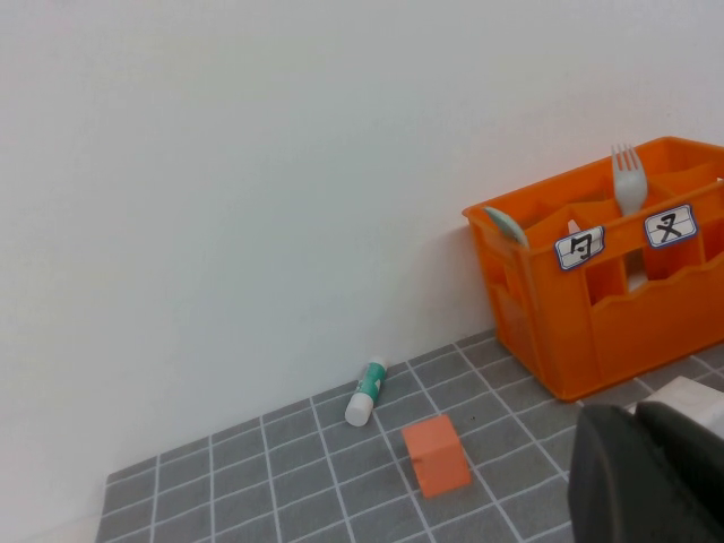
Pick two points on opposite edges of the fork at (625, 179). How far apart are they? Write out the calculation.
Actual size: about 2.5 cm
Edges: (613, 181), (645, 177)
Size in the image = sqrt((645 - 613)^2 + (181 - 177)^2) = 32 px
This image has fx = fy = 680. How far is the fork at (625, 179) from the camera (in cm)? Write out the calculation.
Distance from the camera = focal length * actual size / size in the image = 680 * 2.5 / 32 = 53.1 cm
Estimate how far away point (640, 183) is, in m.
0.551
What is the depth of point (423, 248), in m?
0.633
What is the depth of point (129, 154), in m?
0.552
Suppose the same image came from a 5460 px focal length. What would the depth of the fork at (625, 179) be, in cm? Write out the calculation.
Distance from the camera = focal length * actual size / size in the image = 5460 * 2.5 / 32 = 426.6 cm
